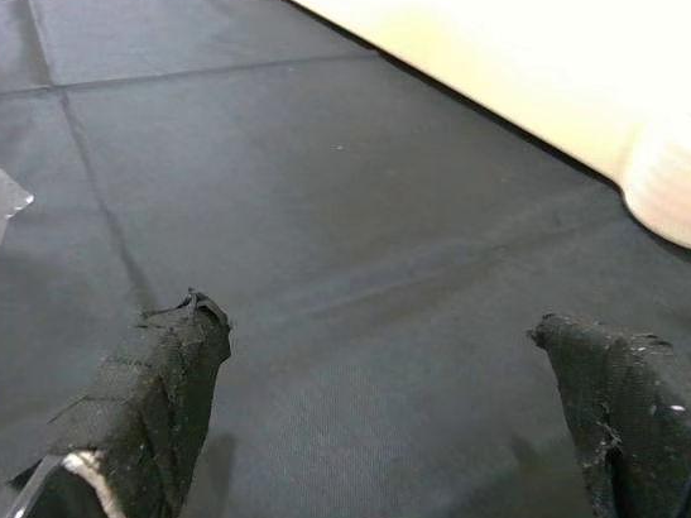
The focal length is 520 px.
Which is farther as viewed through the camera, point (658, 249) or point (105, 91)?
point (105, 91)

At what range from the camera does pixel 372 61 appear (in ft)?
1.125

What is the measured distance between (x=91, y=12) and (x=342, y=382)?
1.197 ft

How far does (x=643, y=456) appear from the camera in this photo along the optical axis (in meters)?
0.071

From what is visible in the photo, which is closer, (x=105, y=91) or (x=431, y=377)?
(x=431, y=377)

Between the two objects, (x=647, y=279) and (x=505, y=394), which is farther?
(x=647, y=279)

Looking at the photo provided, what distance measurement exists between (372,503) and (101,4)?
0.414 meters

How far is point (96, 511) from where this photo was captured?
0.199 feet

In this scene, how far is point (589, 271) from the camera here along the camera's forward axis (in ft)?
0.642

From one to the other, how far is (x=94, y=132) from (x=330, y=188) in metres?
0.122

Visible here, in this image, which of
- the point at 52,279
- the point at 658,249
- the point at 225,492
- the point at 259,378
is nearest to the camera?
the point at 225,492

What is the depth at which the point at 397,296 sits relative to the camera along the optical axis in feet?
0.589

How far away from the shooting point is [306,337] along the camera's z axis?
163 millimetres

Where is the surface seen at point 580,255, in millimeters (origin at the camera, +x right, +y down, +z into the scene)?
(93, -1, 202)

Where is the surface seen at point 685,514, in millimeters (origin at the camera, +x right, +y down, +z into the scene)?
(43, 33, 64)

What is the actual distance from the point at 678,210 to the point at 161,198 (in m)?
0.212

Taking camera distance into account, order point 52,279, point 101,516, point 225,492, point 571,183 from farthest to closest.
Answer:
point 571,183, point 52,279, point 225,492, point 101,516

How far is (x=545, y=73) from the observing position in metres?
0.250

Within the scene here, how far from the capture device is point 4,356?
0.150m

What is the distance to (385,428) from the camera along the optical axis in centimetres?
14.0

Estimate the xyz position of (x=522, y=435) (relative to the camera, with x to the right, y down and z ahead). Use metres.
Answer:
(0.049, 0.049, 0.142)

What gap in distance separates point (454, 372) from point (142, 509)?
0.350 ft

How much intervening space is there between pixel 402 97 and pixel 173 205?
6.12 inches
